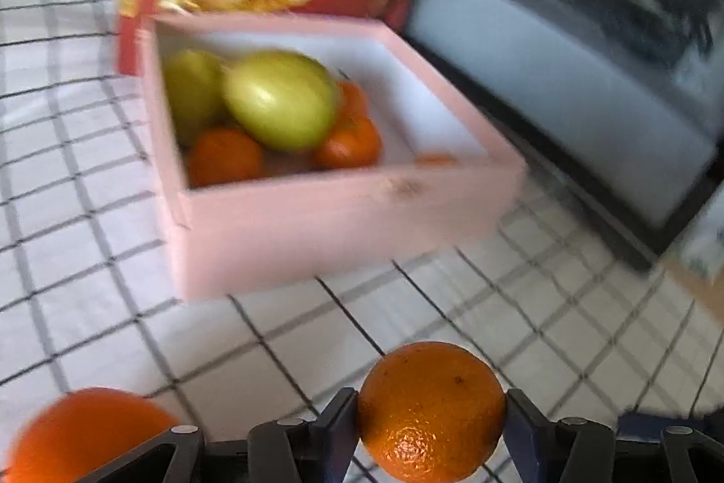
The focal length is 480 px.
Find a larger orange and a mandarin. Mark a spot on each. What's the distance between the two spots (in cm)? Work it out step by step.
Larger orange: pixel (80, 438), depth ≈ 10.2 cm
Mandarin: pixel (431, 413), depth ≈ 11.5 cm
Offset in the image plane ≈ 9.7 cm
Depth offset = 11.5 - 10.2 = 1.3 cm
Distance = √(offset in the image plane² + depth offset²) = √(9.7² + 1.3²) = 9.8 cm
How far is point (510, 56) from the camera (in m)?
0.379
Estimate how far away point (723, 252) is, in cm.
45.0
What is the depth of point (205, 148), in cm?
23.4
